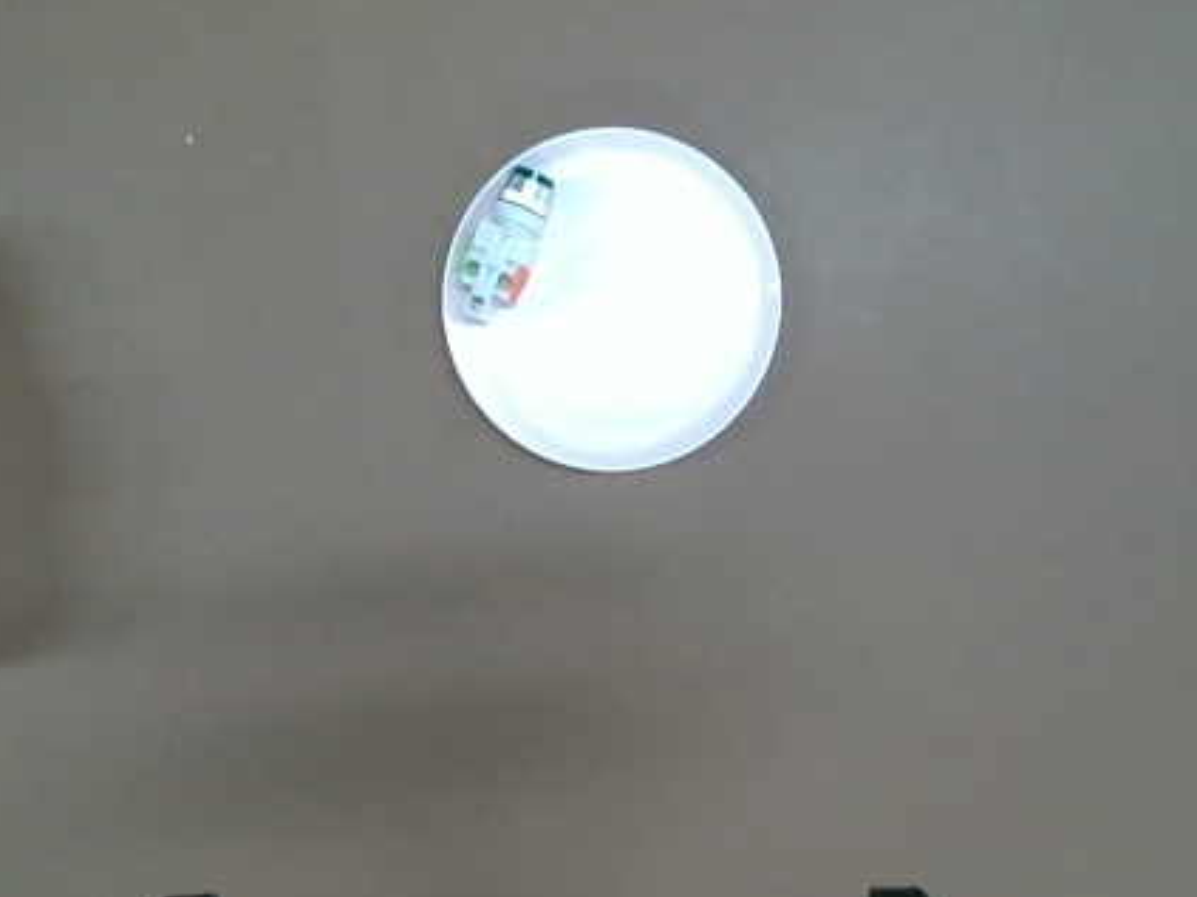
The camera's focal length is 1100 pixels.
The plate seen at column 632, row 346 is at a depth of 61.2 cm.
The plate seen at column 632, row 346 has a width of 18.4 cm.
